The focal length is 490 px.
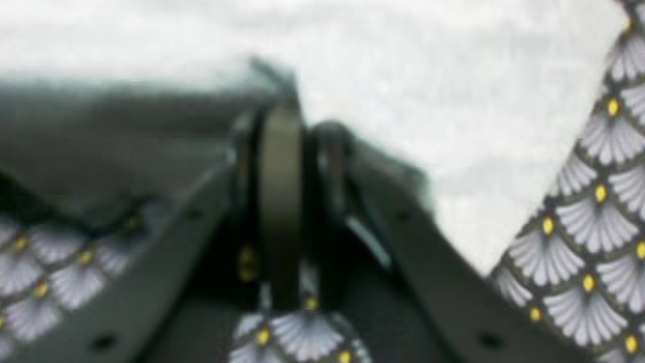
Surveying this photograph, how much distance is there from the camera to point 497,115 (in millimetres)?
230

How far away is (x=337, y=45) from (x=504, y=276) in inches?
5.22

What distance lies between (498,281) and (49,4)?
0.266m

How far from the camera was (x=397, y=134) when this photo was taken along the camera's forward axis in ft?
0.766

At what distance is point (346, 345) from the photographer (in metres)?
0.227

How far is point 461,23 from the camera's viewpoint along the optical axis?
23.4 centimetres

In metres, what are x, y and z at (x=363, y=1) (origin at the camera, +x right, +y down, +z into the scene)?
(0.020, -0.087, 0.236)

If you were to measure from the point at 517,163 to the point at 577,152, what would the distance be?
2.7 centimetres

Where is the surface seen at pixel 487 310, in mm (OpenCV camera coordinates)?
(22, 17, 65)

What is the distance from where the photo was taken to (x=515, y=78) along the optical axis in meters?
0.231

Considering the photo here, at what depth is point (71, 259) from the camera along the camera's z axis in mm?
244

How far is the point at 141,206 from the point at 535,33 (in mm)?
203

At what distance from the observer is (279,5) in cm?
24.0

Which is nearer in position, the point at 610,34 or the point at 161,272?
the point at 161,272

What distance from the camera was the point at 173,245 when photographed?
3.03 inches

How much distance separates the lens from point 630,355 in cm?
21.6

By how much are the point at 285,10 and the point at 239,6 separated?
0.024m

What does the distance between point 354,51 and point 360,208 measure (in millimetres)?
164

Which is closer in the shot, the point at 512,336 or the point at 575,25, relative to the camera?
the point at 512,336

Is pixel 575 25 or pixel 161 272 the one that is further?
pixel 575 25

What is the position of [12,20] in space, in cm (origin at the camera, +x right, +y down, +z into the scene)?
(-16.7, -8.7, 25.4)
